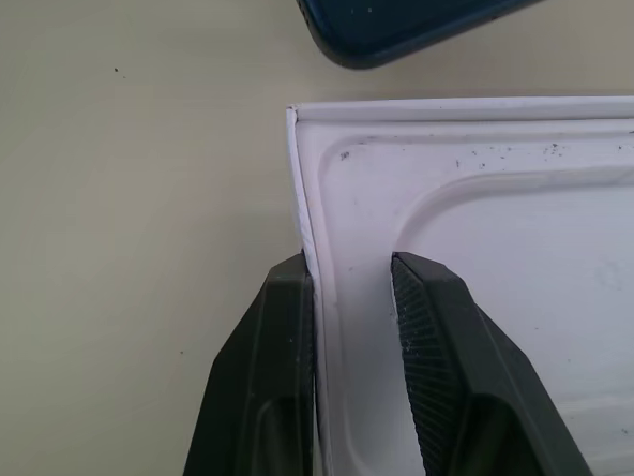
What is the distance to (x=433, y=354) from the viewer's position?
67 mm

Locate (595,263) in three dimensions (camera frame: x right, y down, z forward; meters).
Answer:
(0.078, 0.007, 0.117)

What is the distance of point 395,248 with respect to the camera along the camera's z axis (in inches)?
4.07

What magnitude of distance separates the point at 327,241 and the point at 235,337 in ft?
0.11

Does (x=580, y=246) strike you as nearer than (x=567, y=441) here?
No

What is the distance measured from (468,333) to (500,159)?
65 mm

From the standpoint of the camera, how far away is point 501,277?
0.11 metres

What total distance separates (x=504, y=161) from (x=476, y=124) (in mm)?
13

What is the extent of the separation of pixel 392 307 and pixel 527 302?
0.04 m

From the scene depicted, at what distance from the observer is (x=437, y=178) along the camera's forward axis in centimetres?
10.9

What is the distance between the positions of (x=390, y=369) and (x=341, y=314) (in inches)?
0.63

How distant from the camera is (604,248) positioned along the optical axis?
0.389 feet

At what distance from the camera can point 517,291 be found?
112 millimetres

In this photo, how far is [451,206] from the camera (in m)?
0.11

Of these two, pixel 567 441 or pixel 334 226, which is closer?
pixel 567 441

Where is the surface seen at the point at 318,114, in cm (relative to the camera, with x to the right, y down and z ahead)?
(0.0, -3.0, 10.2)

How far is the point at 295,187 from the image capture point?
9.7 centimetres

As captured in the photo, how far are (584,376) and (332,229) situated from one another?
0.07 m

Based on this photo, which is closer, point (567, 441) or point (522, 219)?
point (567, 441)

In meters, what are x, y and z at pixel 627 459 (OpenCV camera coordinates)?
(0.073, 0.052, 0.099)

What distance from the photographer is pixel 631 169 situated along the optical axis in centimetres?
12.0
